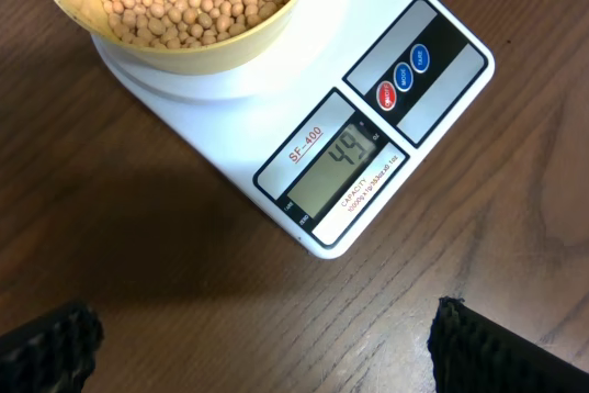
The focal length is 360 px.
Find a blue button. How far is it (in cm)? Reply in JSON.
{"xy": [420, 59], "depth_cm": 19.1}
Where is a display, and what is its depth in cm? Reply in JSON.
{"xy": [351, 148], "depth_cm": 18.3}
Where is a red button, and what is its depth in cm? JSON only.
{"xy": [386, 89], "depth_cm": 18.8}
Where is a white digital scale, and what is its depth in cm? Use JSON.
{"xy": [317, 122], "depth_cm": 18.3}
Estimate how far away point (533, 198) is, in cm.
19.3
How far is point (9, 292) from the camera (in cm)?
18.4
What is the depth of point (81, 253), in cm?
18.6
